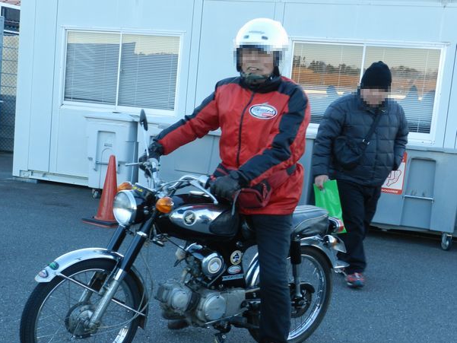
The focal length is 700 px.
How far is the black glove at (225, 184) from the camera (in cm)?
307.3
